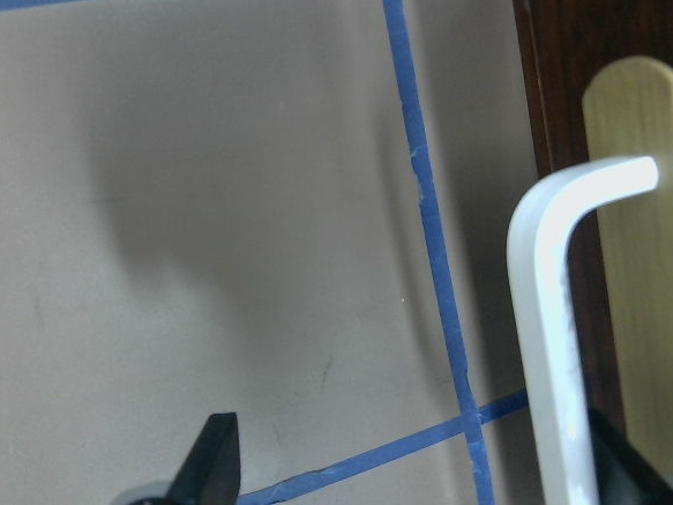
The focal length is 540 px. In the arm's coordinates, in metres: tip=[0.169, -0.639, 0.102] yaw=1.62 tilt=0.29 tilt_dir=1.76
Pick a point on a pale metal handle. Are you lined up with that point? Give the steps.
Pale metal handle: pixel (551, 333)
Going straight down, the gripper lands at: (323, 333)
Offset right in the image ≈ 0.037 m
Offset up in the image ≈ 0.029 m
Image right, in the arm's axes = (cos(yaw), sin(yaw)) = (cos(1.62), sin(1.62)) = (-0.049, 0.999)
Image up, in the arm's axes = (-sin(yaw), cos(yaw)) = (-0.999, -0.049)
Move = offset right · image right + offset up · image up = 0.037 · (-0.049, 0.999) + 0.029 · (-0.999, -0.049) = (-0.031, 0.036) m
Goal = tip + move = (0.169, -0.639) + (-0.031, 0.036) = (0.138, -0.603) m
Length of the move = √((-0.031)² + 0.036²) = 0.048 m
Lined up (within 0.02 m)? 0.048 ≥ 0.02, so no
